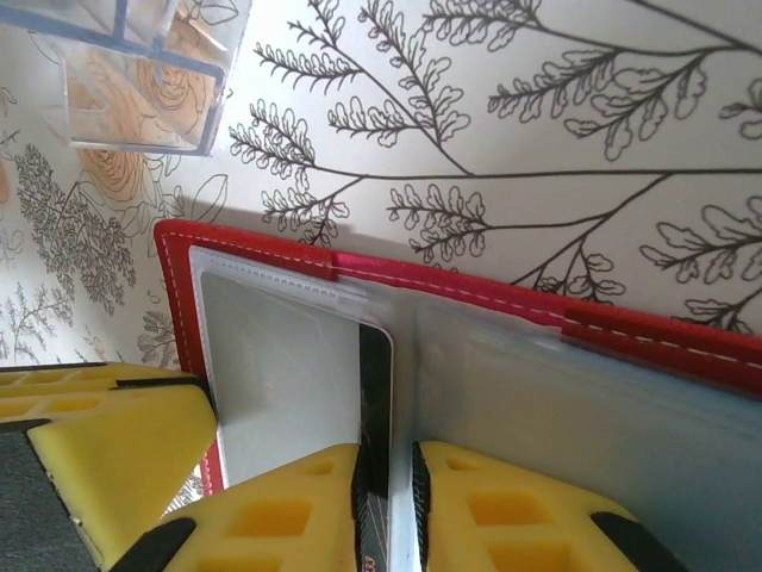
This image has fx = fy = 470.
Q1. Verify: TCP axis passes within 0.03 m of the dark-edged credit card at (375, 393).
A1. Yes

